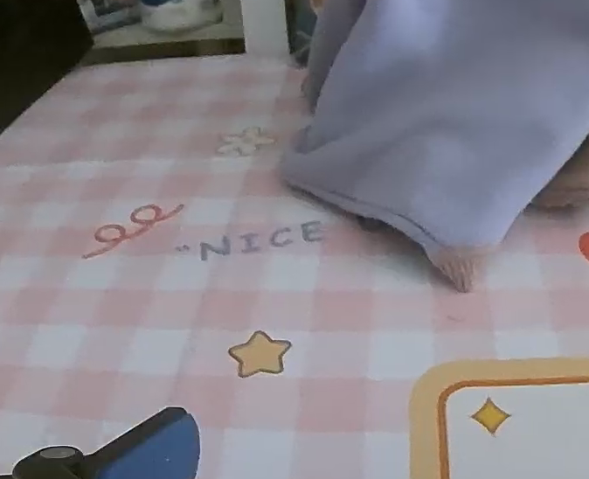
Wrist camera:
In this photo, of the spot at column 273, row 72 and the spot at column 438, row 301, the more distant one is the spot at column 273, row 72.
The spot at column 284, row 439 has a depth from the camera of 0.23 m.
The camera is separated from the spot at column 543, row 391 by 0.23 m.
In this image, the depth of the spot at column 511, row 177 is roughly 0.30 m.
